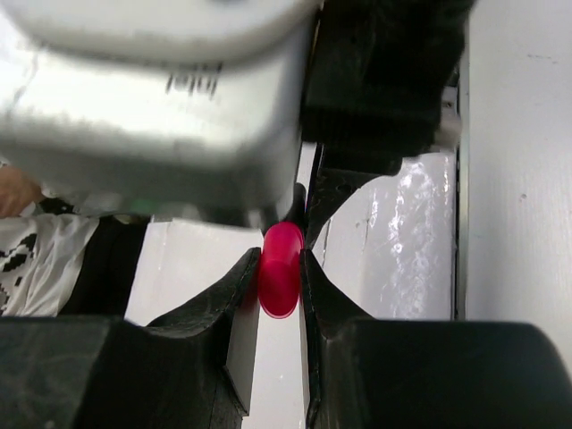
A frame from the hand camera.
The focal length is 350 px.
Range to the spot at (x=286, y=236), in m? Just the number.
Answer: 0.146
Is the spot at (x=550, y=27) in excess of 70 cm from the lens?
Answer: No
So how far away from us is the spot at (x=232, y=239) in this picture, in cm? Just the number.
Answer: 53.3
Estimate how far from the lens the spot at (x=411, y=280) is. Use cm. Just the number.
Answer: 33.8
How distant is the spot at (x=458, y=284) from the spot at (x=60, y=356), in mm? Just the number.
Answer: 333
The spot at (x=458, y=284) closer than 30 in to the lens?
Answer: Yes
